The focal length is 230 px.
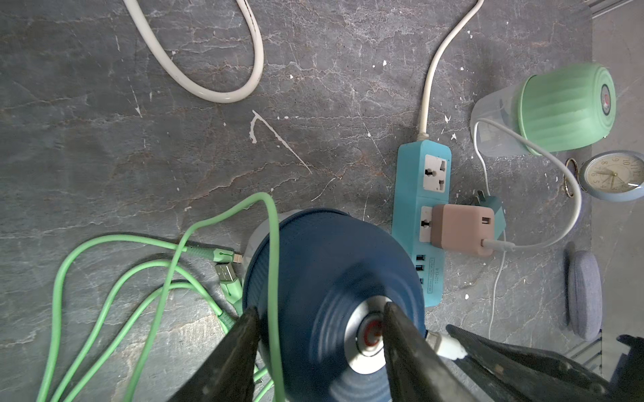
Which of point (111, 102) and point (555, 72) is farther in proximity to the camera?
point (555, 72)

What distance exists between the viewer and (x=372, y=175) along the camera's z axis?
234mm

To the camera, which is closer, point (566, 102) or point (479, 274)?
point (566, 102)

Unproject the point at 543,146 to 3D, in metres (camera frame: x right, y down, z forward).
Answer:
(0.250, -0.048, 0.254)

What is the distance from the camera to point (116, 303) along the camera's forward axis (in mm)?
144

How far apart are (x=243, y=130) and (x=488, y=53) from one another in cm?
37.3

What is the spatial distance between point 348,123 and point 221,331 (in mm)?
199

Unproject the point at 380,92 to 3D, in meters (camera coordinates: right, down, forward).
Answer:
(0.063, -0.100, 0.240)

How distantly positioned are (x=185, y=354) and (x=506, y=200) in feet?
1.442

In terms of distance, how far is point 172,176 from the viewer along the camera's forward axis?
15.7cm

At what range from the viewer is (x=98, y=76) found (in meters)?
0.140

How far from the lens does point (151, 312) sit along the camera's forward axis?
5.98 inches

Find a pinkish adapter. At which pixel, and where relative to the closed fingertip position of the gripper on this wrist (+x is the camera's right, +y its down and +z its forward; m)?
(460, 226), offset (0.124, -0.021, 0.106)

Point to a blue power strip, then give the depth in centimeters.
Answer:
[423, 195], 22.4 centimeters

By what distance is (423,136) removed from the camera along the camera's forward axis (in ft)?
0.806

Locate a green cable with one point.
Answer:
(104, 240)

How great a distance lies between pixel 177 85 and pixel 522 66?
1.653ft

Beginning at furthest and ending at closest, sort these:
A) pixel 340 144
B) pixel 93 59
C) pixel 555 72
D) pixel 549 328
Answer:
pixel 549 328
pixel 555 72
pixel 340 144
pixel 93 59

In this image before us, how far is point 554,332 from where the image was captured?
0.420m

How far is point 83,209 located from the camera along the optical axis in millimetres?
137
